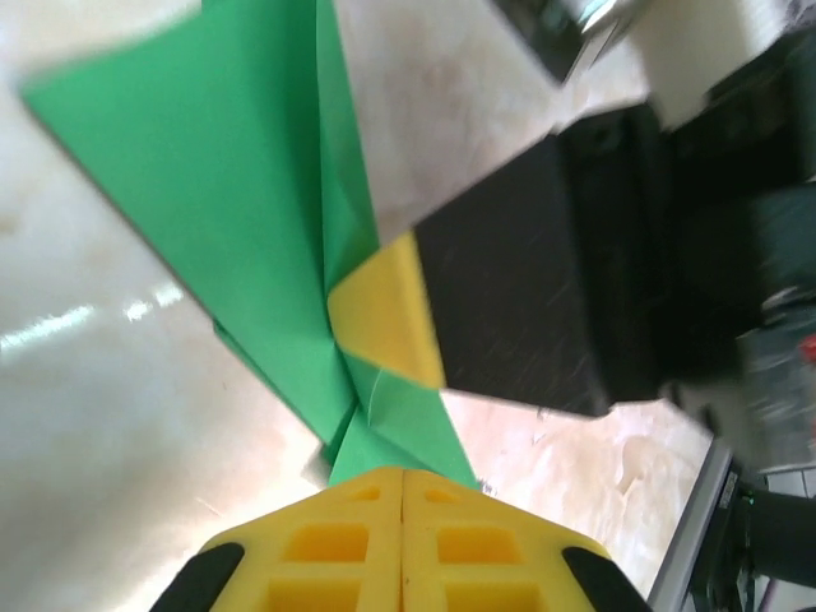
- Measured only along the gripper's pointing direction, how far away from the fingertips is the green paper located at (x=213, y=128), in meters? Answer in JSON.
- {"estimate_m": 0.055}
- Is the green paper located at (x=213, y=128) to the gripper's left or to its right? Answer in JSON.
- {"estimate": "left"}
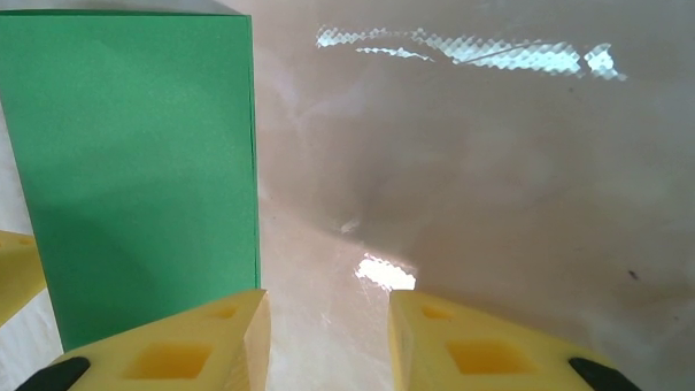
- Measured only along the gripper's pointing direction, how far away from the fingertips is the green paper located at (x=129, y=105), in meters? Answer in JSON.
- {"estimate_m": 0.034}
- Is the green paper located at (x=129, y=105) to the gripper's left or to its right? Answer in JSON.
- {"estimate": "left"}
